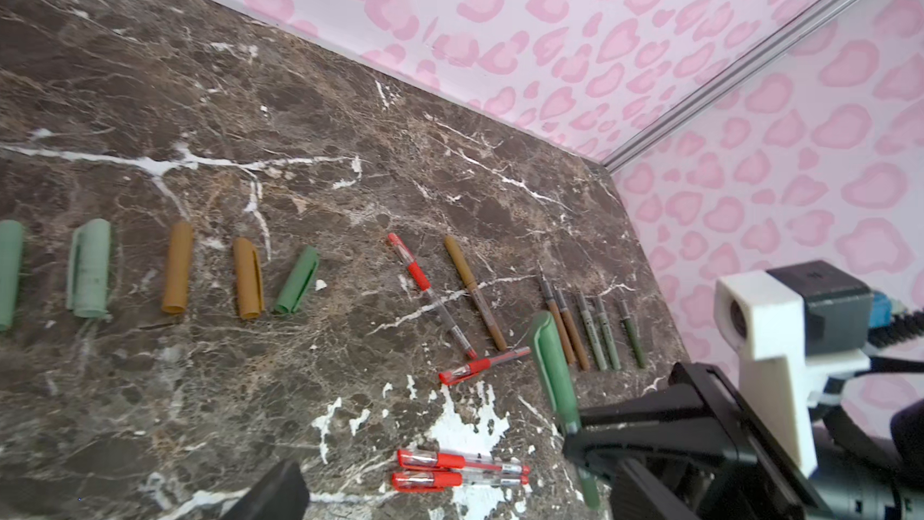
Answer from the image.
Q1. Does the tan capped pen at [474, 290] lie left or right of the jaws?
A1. That's right.

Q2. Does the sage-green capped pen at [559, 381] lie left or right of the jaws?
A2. That's right.

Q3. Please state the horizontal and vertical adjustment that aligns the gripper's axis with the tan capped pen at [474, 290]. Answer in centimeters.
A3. It's 2.1 centimeters right and 11.8 centimeters down in the gripper's frame.

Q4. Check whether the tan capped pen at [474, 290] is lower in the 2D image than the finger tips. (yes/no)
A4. No.

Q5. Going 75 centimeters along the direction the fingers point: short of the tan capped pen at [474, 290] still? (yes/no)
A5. No.

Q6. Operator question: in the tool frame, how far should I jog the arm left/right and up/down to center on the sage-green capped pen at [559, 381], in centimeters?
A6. Shift 5.6 centimeters right and 5.1 centimeters down.

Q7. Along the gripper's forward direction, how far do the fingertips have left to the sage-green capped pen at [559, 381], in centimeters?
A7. Approximately 8.9 centimeters.

